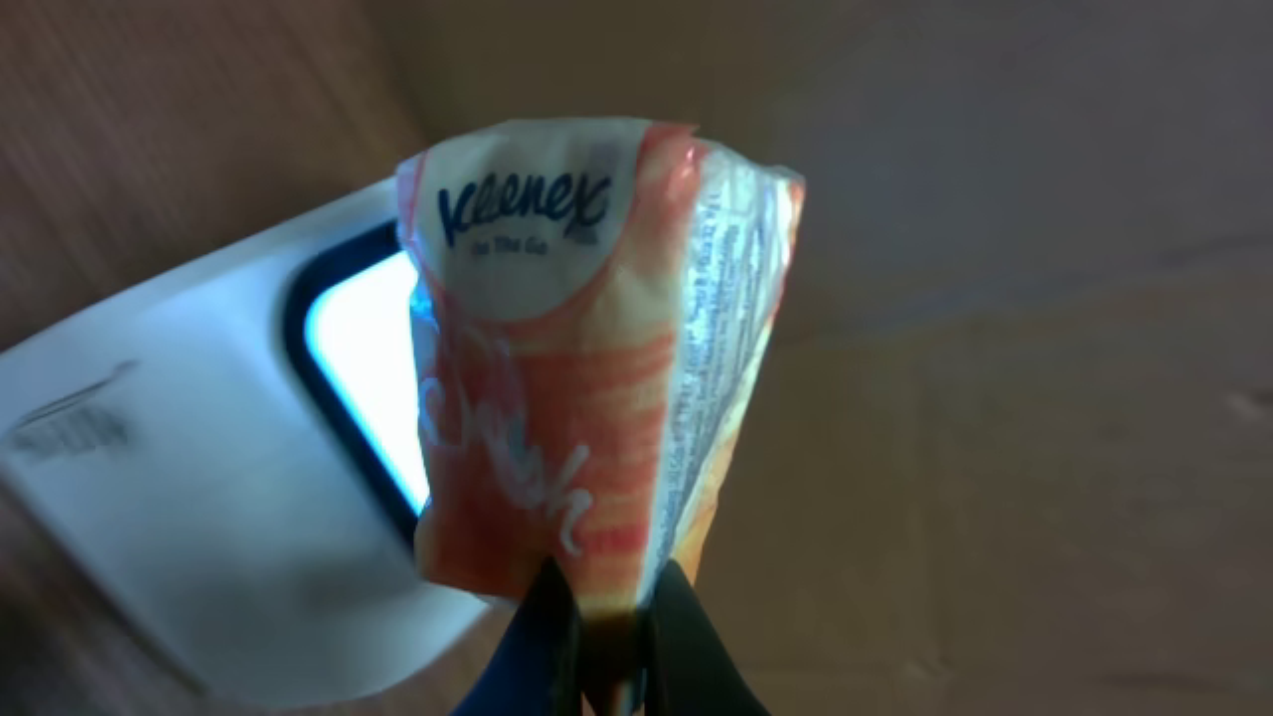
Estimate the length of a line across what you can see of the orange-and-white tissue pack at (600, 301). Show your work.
Physical size: about 6.1 cm
Edge pixels: (600, 120), (600, 617)
Size in the image = 617 - 120 = 497 px
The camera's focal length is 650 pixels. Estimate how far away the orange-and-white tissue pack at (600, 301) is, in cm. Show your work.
Depth = focal length * physical size / size in the image = 650 * 6.1 / 497 = 8.0 cm
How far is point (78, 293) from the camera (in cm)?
14.3
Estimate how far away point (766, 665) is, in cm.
28.2
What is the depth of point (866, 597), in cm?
24.5
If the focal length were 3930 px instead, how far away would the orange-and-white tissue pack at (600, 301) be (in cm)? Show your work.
Depth = focal length * physical size / size in the image = 3930 * 6.1 / 497 = 48.2 cm
